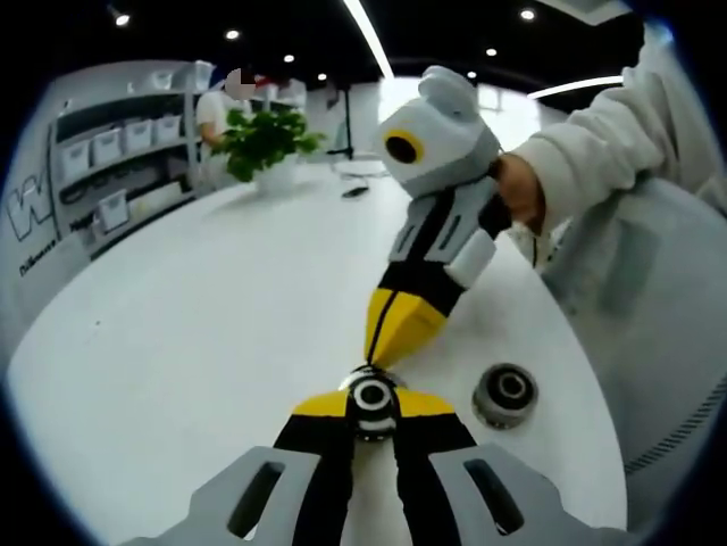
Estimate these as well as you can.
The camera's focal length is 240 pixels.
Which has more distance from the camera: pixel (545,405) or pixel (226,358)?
Pixel (226,358).
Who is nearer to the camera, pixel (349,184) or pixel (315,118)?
Pixel (349,184).
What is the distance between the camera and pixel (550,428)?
About 100 millimetres.
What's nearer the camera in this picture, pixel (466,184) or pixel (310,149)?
Pixel (466,184).
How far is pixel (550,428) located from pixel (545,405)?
About 19 millimetres.
